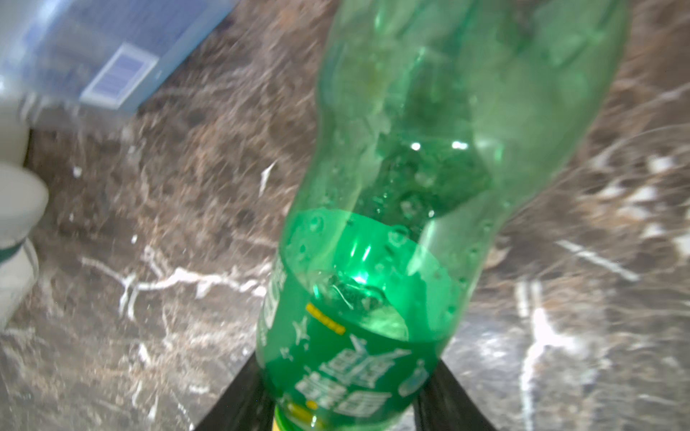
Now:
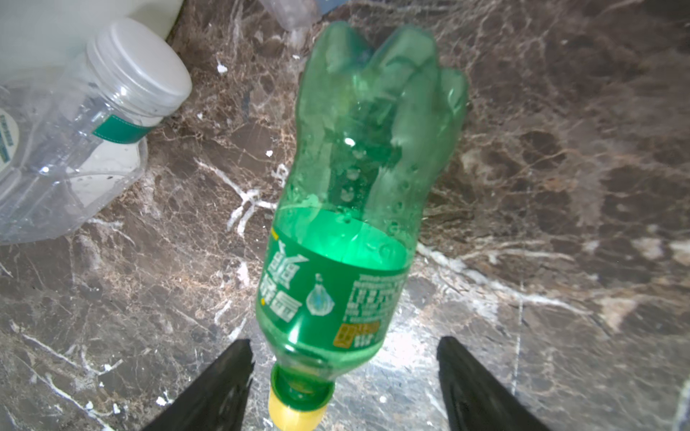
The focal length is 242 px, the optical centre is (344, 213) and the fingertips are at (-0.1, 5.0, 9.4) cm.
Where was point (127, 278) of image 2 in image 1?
[51, 379]
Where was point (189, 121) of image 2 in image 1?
[64, 223]
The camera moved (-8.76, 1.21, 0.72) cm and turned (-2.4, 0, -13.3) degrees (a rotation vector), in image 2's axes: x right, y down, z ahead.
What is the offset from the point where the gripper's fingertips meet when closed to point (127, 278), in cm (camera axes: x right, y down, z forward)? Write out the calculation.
In image 1: (51, 379)
Lens distortion: small
With the camera's turn undone = (51, 379) rotated by (2.4, 0, 13.3) degrees = (29, 295)
Disparity in x = 29 − 127 = -98 px
Pixels from centre = 29 − 344 = -315 px
Depth = (focal length × move right − pixels from centre × move ahead) / disparity = (242 × (-8.76) − (-315) × 0.72) / (-98) = (-2119.92 − (-226.8)) / (-98) = -1893.12 / (-98) = 19.3 cm
Right of the camera ≈ -17.4 cm
Down from the camera ≈ 4.9 cm
Offset = (right, down, depth) − fingertips = (-17.4, 4.9, 19.3) − (-0.1, 5.0, 9.4) = (-17.3, -0.1, 9.9) cm
Between the fingers? no
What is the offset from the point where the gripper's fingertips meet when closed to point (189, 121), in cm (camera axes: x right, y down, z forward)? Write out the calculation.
In image 1: (64, 223)
Lens distortion: small
With the camera's turn undone = (64, 223) rotated by (2.4, 0, 13.3) degrees = (69, 148)
Disparity in x = 69 − 189 = -120 px
Pixels from centre = 69 − 344 = -275 px
Depth = (focal length × move right − pixels from centre × move ahead) / disparity = (242 × (-8.76) − (-275) × 0.72) / (-120) = (-2119.92 − (-198)) / (-120) = -1921.92 / (-120) = 16.0 cm
Right of the camera ≈ -10.3 cm
Down from the camera ≈ -5.7 cm
Offset = (right, down, depth) − fingertips = (-10.3, -5.7, 16.0) − (-0.1, 5.0, 9.4) = (-10.2, -10.7, 6.6) cm
Between the fingers? no
